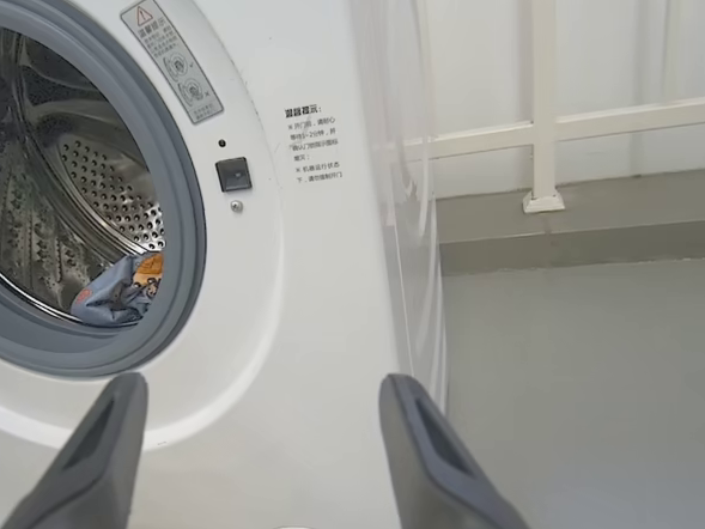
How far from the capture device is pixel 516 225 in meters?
1.14

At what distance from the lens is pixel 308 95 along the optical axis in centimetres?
33.7

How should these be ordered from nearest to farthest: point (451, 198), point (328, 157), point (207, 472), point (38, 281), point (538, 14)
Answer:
1. point (328, 157)
2. point (207, 472)
3. point (38, 281)
4. point (538, 14)
5. point (451, 198)

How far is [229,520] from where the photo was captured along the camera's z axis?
50.7 centimetres

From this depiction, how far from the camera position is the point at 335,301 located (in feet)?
1.29

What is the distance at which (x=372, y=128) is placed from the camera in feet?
1.15

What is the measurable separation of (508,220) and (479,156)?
135 millimetres

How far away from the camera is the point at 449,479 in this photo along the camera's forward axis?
0.255ft

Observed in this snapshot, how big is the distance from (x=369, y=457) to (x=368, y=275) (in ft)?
0.51

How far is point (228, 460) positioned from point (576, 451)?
45.0cm

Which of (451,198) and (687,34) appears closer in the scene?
(687,34)

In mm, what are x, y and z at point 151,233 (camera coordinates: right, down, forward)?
(-271, -42, 765)

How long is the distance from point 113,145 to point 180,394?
371mm

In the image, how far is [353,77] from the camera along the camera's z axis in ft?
1.09

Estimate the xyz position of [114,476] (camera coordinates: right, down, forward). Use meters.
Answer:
(-0.031, 0.028, 0.071)

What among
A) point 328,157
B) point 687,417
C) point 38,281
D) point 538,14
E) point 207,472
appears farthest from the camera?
point 538,14

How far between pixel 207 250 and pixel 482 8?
0.84 m

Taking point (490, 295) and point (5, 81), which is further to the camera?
point (490, 295)

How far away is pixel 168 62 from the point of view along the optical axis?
0.35 m

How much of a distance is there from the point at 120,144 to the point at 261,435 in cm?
42.6

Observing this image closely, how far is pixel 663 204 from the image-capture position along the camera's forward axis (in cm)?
114.9

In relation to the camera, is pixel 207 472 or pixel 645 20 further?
pixel 645 20

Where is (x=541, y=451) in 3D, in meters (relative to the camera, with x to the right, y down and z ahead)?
(0.224, 0.226, 0.738)
